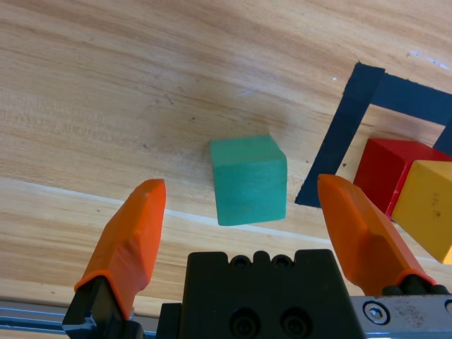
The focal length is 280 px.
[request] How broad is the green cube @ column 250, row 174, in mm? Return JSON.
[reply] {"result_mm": 39}
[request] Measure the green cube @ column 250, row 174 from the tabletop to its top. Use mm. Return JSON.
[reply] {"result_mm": 41}
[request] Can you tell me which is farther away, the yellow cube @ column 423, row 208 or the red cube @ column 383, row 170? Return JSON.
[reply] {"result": "red cube"}
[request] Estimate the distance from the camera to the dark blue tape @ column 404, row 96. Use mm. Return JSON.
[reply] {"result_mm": 180}
